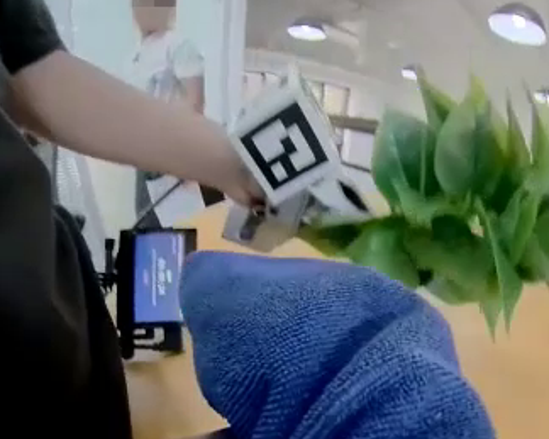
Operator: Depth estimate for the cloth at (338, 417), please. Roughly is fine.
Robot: ~5 centimeters.
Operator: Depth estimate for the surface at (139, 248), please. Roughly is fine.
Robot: ~28 centimeters.
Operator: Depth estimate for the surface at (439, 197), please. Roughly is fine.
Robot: ~16 centimeters.
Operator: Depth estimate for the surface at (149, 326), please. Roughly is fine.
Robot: ~25 centimeters.
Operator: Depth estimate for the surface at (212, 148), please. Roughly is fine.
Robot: ~23 centimeters.
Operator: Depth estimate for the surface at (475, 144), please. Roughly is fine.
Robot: ~14 centimeters.
